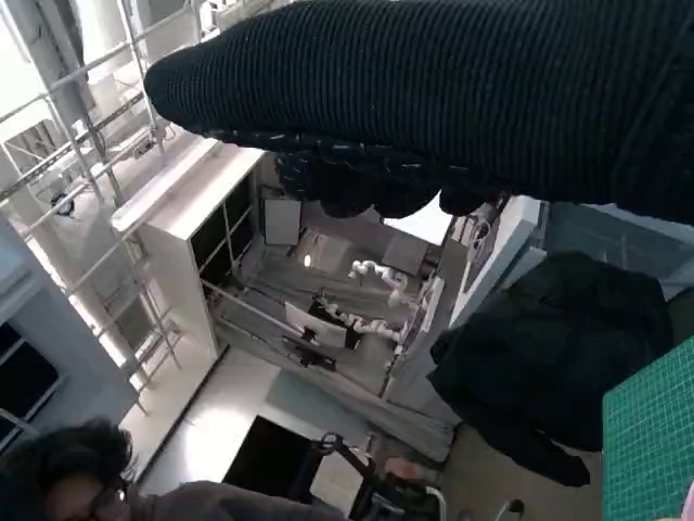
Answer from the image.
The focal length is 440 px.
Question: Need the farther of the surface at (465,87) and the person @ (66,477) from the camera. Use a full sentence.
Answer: As for the surface at (465,87) and the person @ (66,477), the farther away is the person @ (66,477).

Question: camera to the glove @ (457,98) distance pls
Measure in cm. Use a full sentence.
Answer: From the viewpoint of this photo, the glove @ (457,98) is 6.4 cm away.

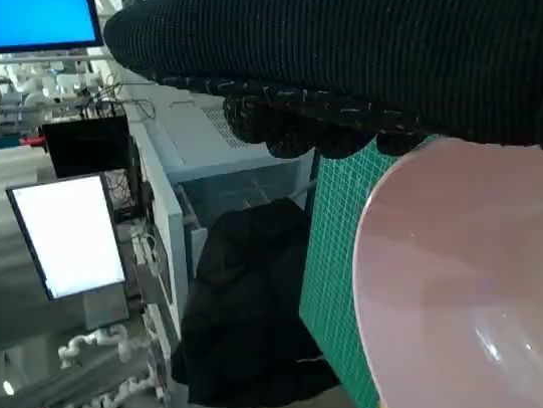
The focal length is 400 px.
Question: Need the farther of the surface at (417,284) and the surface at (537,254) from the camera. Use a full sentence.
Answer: As for the surface at (417,284) and the surface at (537,254), the farther away is the surface at (417,284).

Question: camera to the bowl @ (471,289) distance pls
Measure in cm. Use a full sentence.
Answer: From the viewpoint of this photo, the bowl @ (471,289) is 16.6 cm away.

